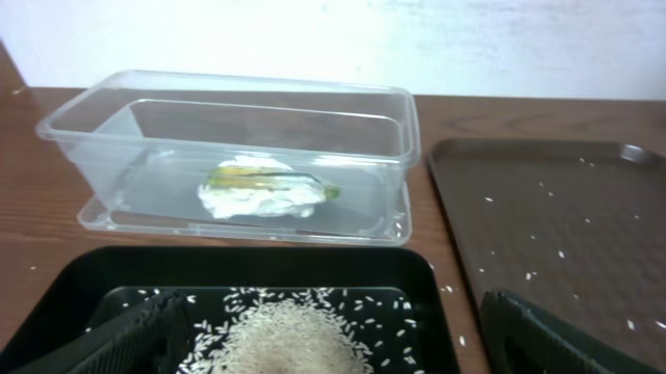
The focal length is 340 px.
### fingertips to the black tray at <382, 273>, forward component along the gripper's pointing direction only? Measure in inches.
5.7in

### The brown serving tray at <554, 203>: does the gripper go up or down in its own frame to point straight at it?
down

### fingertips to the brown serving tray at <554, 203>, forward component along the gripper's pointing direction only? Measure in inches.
9.9in

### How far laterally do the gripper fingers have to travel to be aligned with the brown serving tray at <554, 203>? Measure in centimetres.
23.8cm right

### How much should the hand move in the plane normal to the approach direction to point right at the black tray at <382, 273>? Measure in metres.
0.038m right and 0.111m down

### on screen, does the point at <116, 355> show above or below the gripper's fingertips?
below

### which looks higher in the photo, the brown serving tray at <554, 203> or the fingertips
the brown serving tray at <554, 203>

